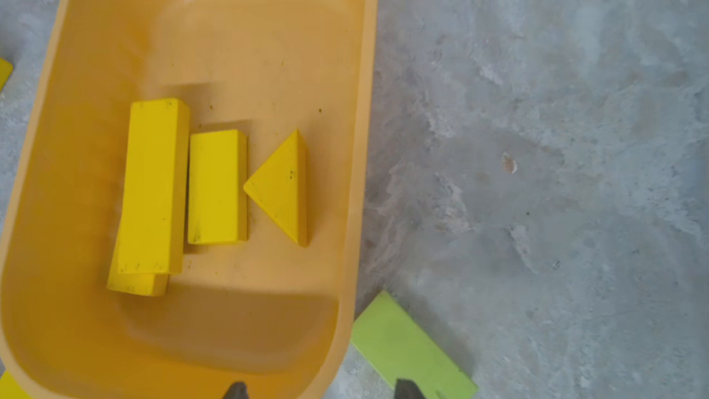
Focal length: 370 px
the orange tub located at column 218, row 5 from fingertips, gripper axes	left: 7.3 cm, up: 7.8 cm, forward: 21.1 cm
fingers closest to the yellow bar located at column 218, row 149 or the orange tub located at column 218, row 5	the yellow bar
